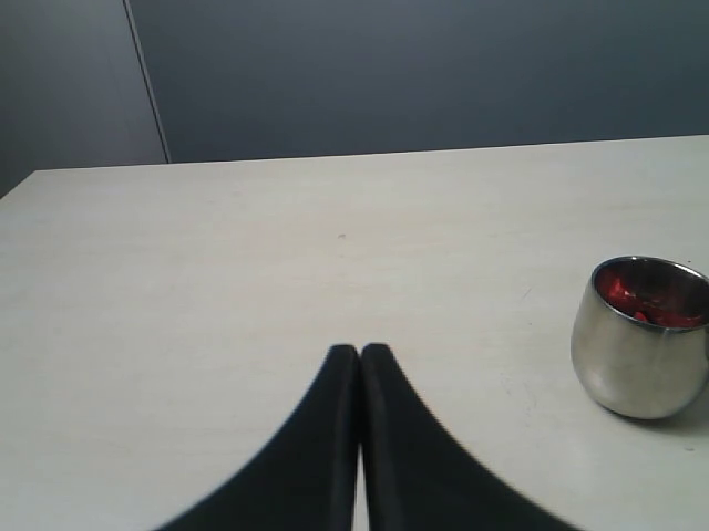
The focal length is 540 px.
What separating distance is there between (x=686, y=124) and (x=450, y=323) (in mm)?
769

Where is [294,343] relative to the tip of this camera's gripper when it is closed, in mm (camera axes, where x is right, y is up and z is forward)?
(-46, -47, 299)

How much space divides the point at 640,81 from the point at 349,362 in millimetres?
988

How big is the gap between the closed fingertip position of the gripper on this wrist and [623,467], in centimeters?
26.4

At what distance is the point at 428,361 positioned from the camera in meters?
0.394

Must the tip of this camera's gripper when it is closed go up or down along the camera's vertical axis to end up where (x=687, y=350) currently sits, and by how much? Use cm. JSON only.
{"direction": "down", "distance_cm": 2.8}

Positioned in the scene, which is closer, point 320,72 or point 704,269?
point 704,269

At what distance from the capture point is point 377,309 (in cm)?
44.8

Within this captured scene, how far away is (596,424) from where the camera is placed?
33.9 centimetres

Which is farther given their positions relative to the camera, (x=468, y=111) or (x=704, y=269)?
(x=468, y=111)

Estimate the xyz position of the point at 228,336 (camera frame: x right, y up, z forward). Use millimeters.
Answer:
(-97, -75, 429)

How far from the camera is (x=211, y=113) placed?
0.958 metres

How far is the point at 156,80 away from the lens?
926mm

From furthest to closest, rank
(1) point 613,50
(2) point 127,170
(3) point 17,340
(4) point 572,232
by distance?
(1) point 613,50 → (2) point 127,170 → (4) point 572,232 → (3) point 17,340

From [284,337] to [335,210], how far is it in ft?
0.692

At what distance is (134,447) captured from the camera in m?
0.346

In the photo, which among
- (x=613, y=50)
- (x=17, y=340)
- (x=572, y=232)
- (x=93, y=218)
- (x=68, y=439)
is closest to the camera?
(x=68, y=439)

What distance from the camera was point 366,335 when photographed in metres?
0.421

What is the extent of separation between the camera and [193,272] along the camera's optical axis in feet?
1.671

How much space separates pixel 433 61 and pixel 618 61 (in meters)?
0.302

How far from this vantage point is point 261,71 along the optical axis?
3.003 feet

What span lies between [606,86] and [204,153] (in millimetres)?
709

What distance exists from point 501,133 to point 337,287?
61.8 centimetres

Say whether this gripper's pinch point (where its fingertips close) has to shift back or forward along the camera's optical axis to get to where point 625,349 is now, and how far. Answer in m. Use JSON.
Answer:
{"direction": "forward", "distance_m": 0.197}

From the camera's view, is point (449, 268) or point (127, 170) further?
point (127, 170)

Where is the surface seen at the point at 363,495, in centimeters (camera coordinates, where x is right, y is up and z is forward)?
(0.2, -4.8, 10.3)

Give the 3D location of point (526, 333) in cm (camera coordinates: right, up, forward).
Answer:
(13.2, -7.0, 41.5)
